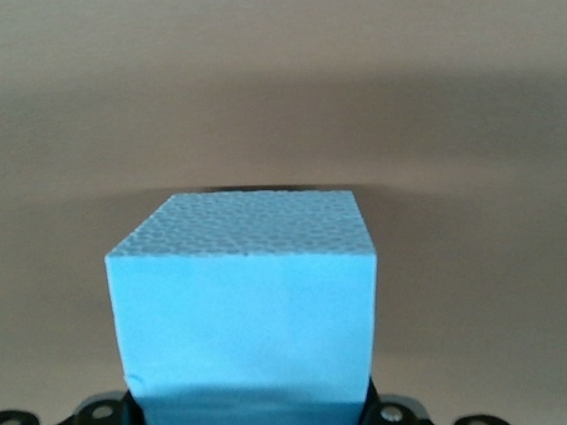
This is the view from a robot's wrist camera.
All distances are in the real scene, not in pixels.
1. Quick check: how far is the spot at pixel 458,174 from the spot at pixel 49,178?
~14.5 cm
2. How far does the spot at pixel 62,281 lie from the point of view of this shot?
~18.9 cm
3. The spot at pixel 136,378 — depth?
~11.4 cm
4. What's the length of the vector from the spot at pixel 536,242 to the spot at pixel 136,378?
~14.6 cm
